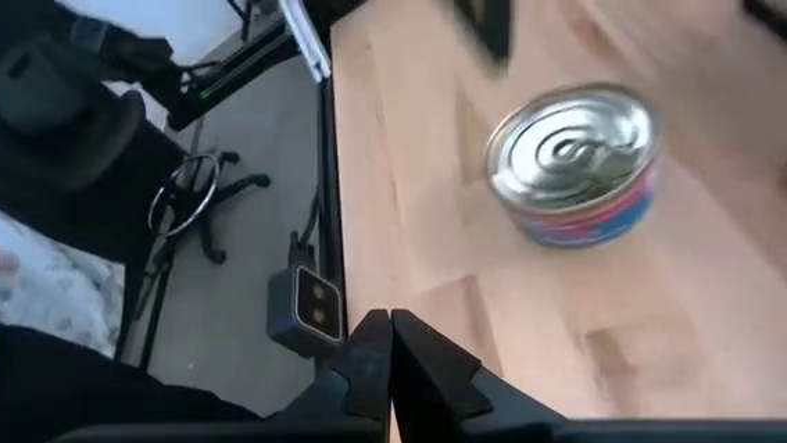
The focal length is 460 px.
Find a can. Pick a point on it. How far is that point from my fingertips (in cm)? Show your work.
Where the fingertips would meet: pixel (396, 329), depth ≈ 10.9 cm
Can: pixel (572, 145), depth ≈ 23.0 cm
Forward = object depth - fingertip depth = 23.0 - 10.9 = 12.1 cm
Right of the fingertips ≈ 10.1 cm
Down from the fingertips ≈ -7.3 cm
Straight-line distance = sqrt(forward^2 + right^2 + down^2) = sqrt(12.1^2 + 10.1^2 + (-7.3)^2) = 17.4 cm
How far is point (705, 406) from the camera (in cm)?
18.6
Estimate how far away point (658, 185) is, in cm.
24.4
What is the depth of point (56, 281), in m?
1.79
